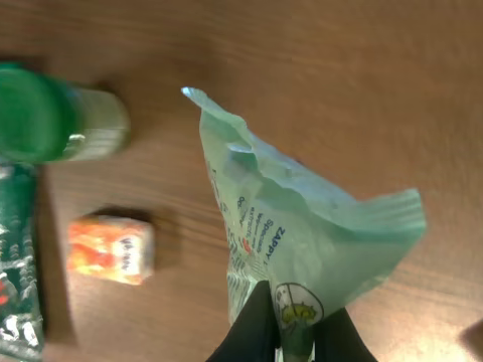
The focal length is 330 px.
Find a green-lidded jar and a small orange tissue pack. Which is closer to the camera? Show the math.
Green-lidded jar: at (51, 121), depth ≈ 22.2 cm
Small orange tissue pack: at (112, 240), depth ≈ 28.9 cm
Comparison: 22.2 < 28.9
Closer to the camera: green-lidded jar
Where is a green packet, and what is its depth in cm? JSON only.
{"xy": [6, 331], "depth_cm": 33.7}
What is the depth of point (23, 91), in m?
0.22
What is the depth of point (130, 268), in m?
0.29
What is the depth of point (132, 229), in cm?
29.1
